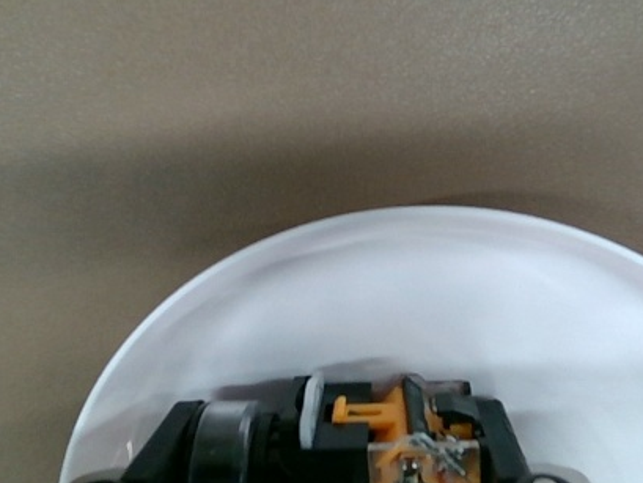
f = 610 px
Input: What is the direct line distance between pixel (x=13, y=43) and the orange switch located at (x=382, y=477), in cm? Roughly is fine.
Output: About 13 cm
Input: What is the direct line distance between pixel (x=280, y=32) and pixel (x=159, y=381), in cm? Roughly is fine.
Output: About 9 cm
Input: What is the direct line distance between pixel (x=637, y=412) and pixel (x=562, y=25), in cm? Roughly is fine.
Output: About 9 cm
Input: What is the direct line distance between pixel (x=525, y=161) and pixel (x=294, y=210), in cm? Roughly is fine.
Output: About 6 cm
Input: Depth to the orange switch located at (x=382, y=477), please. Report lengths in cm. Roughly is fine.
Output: About 13 cm
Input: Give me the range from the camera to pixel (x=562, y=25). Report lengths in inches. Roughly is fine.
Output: About 5 in
